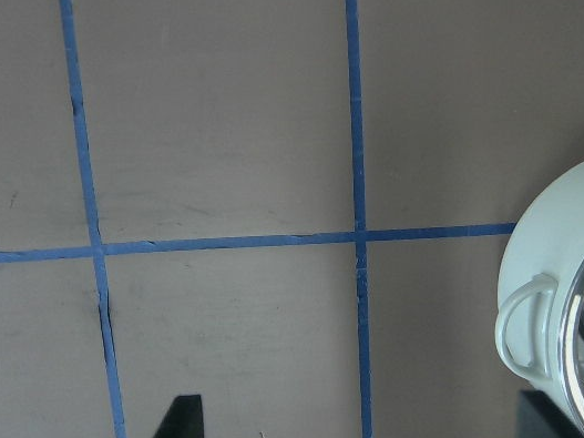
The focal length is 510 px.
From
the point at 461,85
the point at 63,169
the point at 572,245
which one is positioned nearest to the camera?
the point at 572,245

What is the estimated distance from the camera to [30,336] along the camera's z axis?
1.629ft

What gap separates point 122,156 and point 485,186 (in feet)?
1.061

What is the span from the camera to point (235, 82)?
0.444 m

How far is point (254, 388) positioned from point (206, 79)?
0.950 feet

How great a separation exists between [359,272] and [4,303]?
0.332 meters

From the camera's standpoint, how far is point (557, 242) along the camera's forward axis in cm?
35.4

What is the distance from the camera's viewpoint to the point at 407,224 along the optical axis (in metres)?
0.458

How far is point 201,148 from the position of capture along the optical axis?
0.456 meters

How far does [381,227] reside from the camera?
460 millimetres

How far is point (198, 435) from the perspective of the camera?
0.142 m

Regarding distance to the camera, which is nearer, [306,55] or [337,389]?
[306,55]

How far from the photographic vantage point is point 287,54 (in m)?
0.438

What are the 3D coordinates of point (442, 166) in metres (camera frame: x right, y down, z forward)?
(0.133, -0.046, 0.447)

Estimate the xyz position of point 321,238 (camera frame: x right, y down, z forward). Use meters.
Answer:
(0.027, 0.018, 0.465)

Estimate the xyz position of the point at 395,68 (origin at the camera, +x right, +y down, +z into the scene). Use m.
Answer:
(0.088, -0.129, 0.435)

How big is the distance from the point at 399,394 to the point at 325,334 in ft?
0.307

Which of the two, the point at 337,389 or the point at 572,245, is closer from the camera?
the point at 572,245

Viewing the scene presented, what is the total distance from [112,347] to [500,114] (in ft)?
1.358

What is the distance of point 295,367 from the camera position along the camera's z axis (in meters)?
0.488

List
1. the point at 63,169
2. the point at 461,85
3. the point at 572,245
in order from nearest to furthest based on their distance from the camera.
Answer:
the point at 572,245 < the point at 461,85 < the point at 63,169

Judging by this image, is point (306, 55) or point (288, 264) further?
point (288, 264)

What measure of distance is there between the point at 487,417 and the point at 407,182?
0.798ft
